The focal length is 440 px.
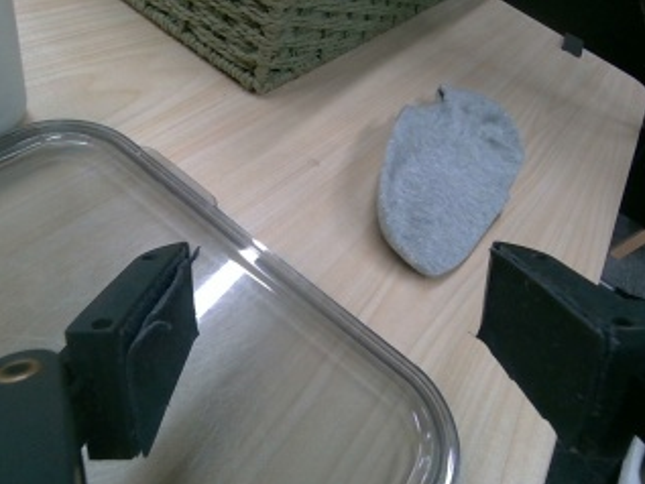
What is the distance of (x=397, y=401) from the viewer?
0.16 m

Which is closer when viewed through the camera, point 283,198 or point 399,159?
point 283,198

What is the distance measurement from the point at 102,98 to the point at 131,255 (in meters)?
0.09

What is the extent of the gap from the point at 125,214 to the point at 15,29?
0.249ft

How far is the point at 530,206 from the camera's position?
0.26 m

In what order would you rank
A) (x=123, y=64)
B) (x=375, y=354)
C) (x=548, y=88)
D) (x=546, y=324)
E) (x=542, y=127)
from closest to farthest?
(x=546, y=324)
(x=375, y=354)
(x=123, y=64)
(x=542, y=127)
(x=548, y=88)

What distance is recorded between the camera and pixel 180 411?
131mm

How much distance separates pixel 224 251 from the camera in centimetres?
17.2

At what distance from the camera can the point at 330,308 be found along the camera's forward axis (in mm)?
172

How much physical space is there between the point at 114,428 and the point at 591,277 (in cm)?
24.4

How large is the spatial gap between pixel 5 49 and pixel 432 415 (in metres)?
0.20

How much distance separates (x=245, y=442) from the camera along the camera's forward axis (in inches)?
5.22

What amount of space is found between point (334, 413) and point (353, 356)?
0.02 m

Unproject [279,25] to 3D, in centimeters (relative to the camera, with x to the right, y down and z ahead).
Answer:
(-2.1, -10.6, 21.4)

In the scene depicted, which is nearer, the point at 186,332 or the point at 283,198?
the point at 186,332

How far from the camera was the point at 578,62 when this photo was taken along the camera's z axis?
0.43 metres

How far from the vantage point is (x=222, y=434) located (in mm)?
132

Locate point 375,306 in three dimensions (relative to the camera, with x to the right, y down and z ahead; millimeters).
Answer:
(21, 26, 182)

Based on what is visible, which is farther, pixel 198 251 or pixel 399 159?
pixel 399 159

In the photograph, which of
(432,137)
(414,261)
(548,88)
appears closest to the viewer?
(414,261)

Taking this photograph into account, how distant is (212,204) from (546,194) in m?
0.20

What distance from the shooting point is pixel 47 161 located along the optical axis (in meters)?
0.17

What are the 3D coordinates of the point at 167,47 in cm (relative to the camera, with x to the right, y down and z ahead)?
(-8.7, -10.9, 24.1)
